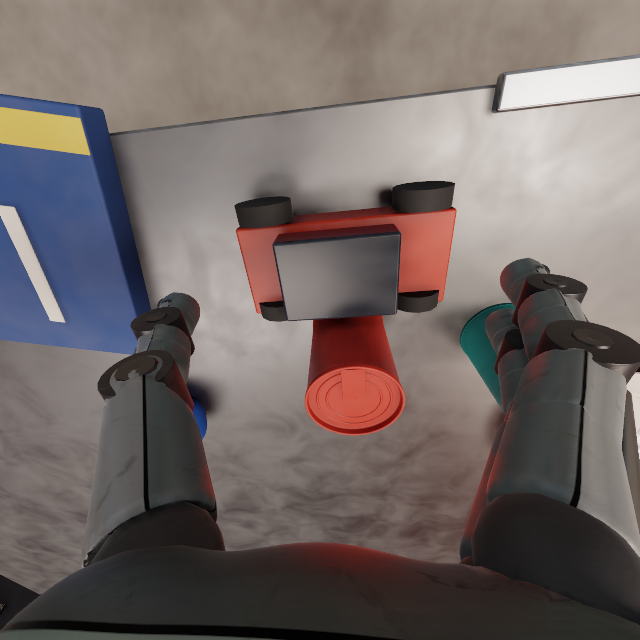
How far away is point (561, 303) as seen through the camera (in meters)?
0.078

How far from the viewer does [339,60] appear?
784mm

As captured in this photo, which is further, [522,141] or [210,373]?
[210,373]

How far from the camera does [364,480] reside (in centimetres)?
38.4

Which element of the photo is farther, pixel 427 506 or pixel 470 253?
pixel 427 506

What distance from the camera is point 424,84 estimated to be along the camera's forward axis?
0.805 m

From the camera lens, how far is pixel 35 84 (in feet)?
2.748

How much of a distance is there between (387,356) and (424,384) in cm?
13.0

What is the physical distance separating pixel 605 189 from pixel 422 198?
0.437 ft

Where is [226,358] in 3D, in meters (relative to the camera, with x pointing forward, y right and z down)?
(0.275, -0.092, 0.038)

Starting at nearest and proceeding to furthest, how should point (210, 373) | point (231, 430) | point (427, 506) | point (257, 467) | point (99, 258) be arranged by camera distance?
point (99, 258)
point (210, 373)
point (231, 430)
point (257, 467)
point (427, 506)

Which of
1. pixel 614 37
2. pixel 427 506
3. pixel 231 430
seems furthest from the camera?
pixel 614 37

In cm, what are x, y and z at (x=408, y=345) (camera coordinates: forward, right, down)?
(25.8, 8.2, 2.4)

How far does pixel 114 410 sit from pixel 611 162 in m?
0.284

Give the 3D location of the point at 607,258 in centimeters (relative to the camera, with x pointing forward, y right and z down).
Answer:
(20.8, 21.4, -4.6)

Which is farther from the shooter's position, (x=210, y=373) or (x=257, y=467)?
(x=257, y=467)

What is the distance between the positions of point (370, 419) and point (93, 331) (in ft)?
0.774

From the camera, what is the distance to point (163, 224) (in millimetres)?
207

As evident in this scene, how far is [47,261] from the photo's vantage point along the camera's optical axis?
20.2 cm

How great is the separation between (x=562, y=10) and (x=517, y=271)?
1129mm

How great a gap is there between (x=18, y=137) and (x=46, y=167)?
0.056 feet

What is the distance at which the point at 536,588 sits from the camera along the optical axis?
1.16 inches

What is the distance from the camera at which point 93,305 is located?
221 mm
